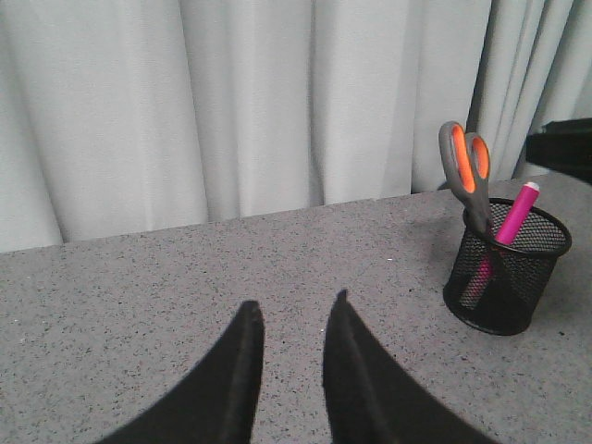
Does the spot at (434, 367) or the spot at (145, 128) sit farther from the camera? -> spot at (145, 128)
Does the spot at (202, 151) or the spot at (332, 332) sit farther from the camera? -> spot at (202, 151)
Does the spot at (500, 204) or the spot at (516, 418) sit farther from the camera? -> spot at (500, 204)
What is the distance between the camera and the spot at (257, 74)? Measure in millimeters. Just the number. -> 473
I want to know how far the spot at (332, 332) is from the spot at (516, 418). Measure in millimeters. Just the number. -> 314
